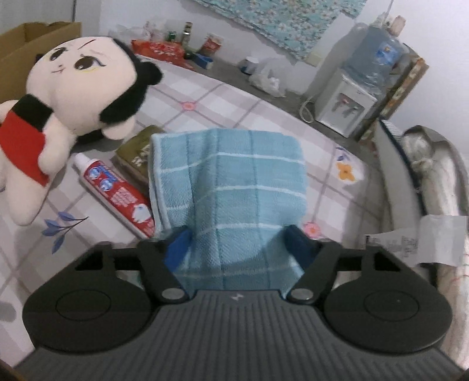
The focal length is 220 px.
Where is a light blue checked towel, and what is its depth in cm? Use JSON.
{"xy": [231, 182], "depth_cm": 14.1}
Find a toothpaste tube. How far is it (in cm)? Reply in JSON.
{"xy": [117, 193], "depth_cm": 15.5}
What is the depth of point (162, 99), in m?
0.27
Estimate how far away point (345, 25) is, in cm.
93.8
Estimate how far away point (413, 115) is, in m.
1.03
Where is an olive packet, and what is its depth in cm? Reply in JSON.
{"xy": [137, 152], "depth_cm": 17.3}
